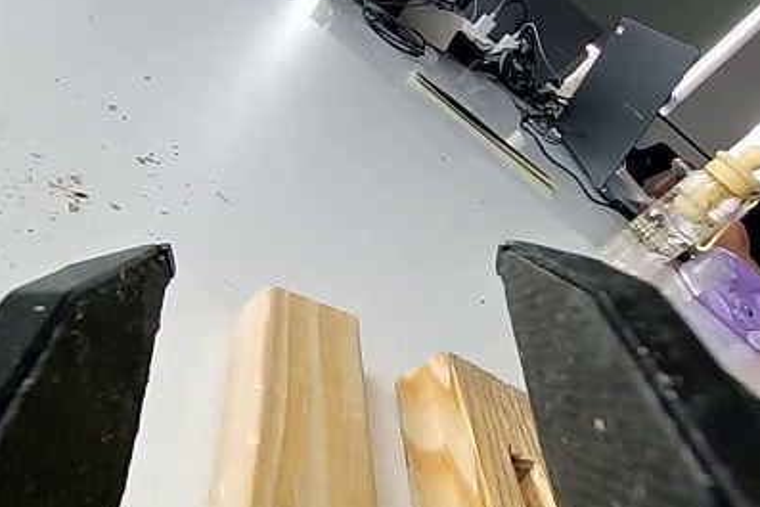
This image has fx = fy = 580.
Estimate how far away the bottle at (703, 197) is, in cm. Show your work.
Real span ≈ 8.1 cm
Edges: (687, 177), (727, 226)
Apparent span = √((727 - 687)² + (226 - 177)²) = 63 px
Distance from the camera = focal length · real span / apparent span = 580 · 8.1 / 63 = 74.6 cm
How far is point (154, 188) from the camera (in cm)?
20.5
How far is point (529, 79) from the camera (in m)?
1.19
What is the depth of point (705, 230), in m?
0.78
